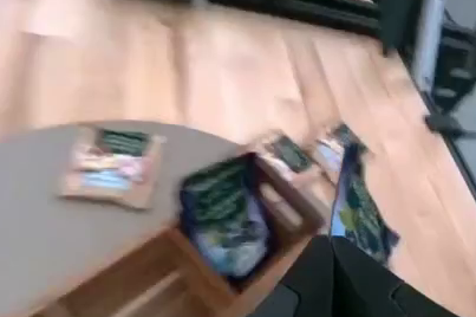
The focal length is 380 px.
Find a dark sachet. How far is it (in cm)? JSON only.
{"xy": [223, 215], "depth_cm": 26.6}
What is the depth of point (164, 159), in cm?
33.0
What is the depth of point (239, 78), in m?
0.43
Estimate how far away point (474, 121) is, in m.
2.19
